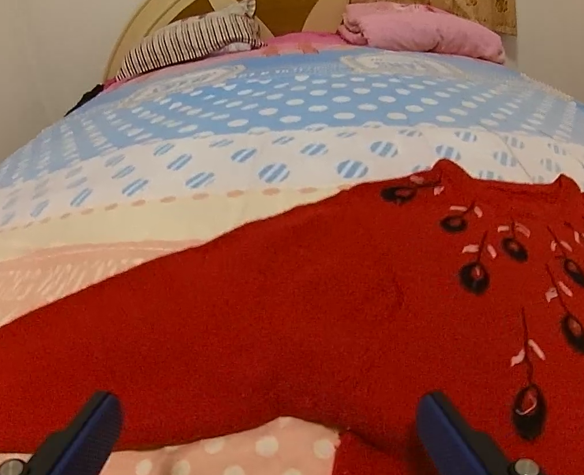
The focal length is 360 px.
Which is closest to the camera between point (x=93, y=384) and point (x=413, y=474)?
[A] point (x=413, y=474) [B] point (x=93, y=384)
[A] point (x=413, y=474)
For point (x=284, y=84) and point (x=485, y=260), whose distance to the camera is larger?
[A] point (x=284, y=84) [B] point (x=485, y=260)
[A] point (x=284, y=84)
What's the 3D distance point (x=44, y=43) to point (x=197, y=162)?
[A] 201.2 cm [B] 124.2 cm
[A] 201.2 cm
